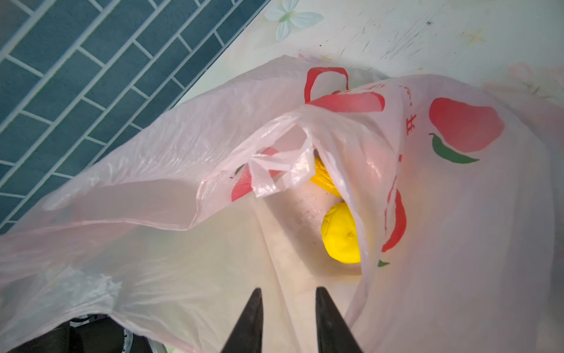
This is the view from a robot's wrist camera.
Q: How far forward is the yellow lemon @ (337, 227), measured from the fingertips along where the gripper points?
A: Approx. 0.107 m.
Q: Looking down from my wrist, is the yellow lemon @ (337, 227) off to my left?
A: Nope.
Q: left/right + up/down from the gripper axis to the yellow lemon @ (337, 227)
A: Right by 0.057 m; down by 0.047 m.
